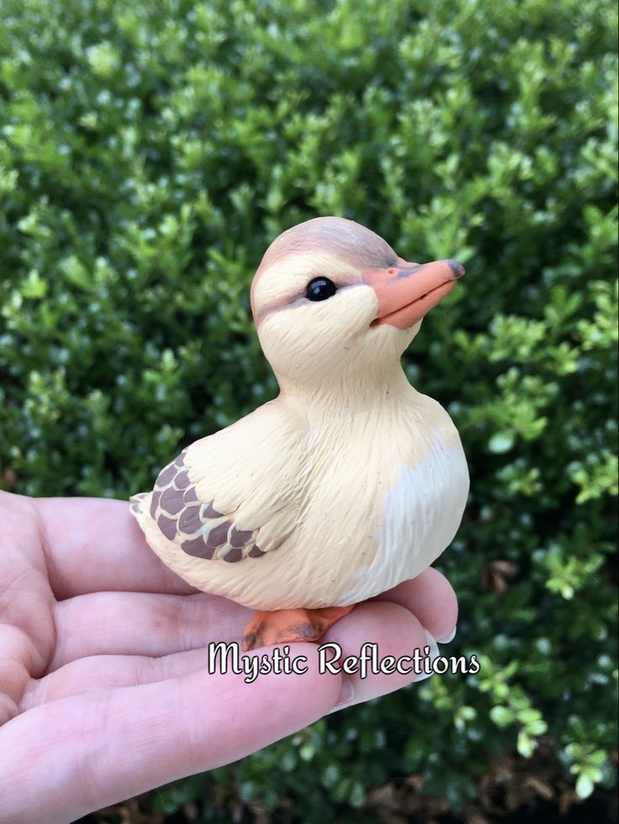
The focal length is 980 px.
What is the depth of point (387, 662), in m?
0.19
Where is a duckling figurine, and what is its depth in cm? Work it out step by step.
Position in the image: (320, 446)
Endpoints: (259, 644), (380, 237)
Apparent size = √((380 − 259)² + (644 − 237)²) = 425 px
Real size ≈ 7.6 cm
Distance = focal length × real size / apparent size = 980 × 7.6 / 425 = 17.5 cm
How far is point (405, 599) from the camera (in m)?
0.20
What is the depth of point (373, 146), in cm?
25.3
